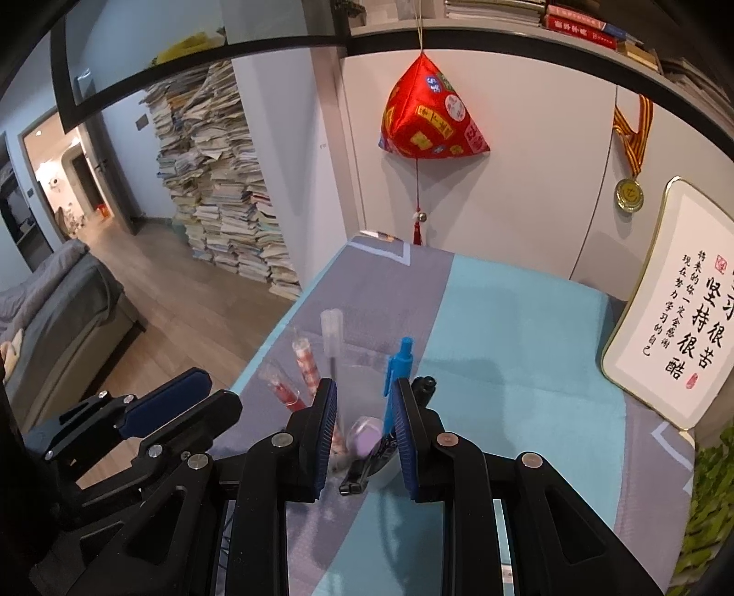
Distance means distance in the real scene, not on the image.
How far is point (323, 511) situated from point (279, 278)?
1013 millimetres

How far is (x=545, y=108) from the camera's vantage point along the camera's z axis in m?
0.305

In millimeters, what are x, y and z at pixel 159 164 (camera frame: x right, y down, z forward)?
(-989, -716, 956)

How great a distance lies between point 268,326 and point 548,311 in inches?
38.01

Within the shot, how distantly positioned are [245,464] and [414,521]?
19.0 centimetres

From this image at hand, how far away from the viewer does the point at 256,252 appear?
109.7cm

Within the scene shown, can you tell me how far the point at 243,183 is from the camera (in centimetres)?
83.0

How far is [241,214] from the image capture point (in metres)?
0.964

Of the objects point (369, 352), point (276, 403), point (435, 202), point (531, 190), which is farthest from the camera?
point (435, 202)

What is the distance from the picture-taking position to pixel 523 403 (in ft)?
0.776

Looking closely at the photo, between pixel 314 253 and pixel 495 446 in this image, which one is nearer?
pixel 495 446

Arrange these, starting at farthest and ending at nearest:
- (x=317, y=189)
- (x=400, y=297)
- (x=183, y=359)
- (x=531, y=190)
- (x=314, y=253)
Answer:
(x=183, y=359) > (x=314, y=253) > (x=317, y=189) > (x=531, y=190) > (x=400, y=297)

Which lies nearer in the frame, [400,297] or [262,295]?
[400,297]

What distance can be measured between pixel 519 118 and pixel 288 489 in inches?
21.78

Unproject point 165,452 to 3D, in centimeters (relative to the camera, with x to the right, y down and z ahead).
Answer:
(-7.5, 5.3, 7.8)

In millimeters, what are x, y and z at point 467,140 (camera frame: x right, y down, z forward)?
(168, -283, 379)

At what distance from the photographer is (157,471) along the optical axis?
2.64 inches

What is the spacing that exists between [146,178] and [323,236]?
7.733 ft

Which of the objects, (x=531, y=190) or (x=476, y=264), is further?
(x=531, y=190)

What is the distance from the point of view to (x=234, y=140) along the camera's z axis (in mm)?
677

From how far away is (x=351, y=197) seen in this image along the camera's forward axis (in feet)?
2.075

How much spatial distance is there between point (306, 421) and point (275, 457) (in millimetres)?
21

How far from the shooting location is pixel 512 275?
0.352 m
